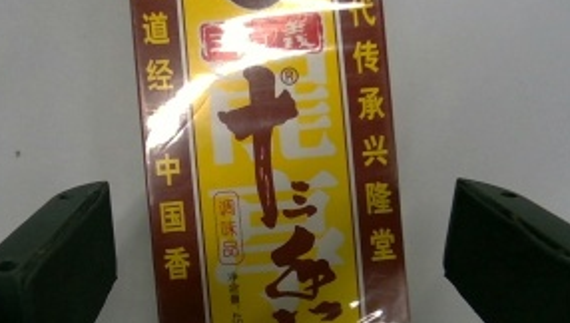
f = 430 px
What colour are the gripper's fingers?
The gripper's fingers are black.
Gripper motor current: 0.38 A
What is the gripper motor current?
0.38 A
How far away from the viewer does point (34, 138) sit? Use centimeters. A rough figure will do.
11 centimeters.
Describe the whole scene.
A yellow and dark red package with Chinese writing lies on a plain, pale grey surface. Two black gripper fingers show at the left and right edges. Light glares off the shiny front of the package.
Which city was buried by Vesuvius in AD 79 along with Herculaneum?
Pompeii
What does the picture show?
It shows a shiny yellow and brownish-red package printed with Chinese characters, between two dark gripper fingers.
